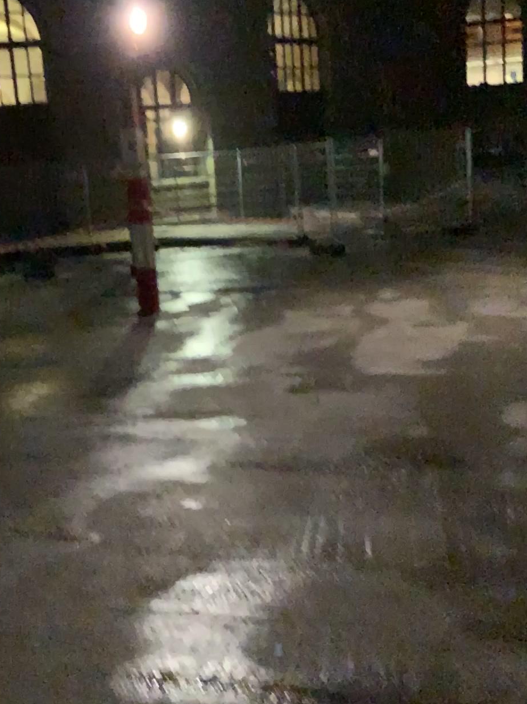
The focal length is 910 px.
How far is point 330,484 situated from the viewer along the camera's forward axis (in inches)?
165

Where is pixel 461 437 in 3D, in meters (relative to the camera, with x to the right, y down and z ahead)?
(1.02, 0.44, 4.74)

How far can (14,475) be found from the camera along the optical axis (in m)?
4.51

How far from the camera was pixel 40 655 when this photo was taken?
275cm

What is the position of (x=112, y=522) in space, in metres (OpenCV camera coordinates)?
(-0.63, 0.72, 3.81)

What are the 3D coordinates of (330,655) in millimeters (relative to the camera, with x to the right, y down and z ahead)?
(192, 883, 2684)

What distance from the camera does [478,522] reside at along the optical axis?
3630 millimetres

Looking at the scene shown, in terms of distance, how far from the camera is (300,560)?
3356 millimetres

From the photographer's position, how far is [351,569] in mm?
3265

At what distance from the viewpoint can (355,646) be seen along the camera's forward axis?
2.73 metres

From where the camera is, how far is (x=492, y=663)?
8.56 ft

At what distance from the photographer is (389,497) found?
3983 millimetres
